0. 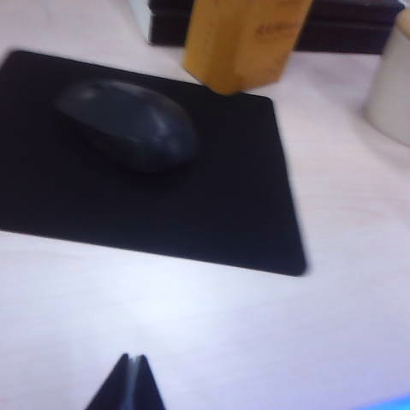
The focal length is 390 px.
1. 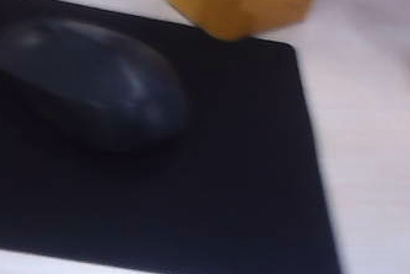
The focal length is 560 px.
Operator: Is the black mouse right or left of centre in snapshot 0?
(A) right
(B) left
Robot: B
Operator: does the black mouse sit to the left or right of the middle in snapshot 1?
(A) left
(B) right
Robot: A
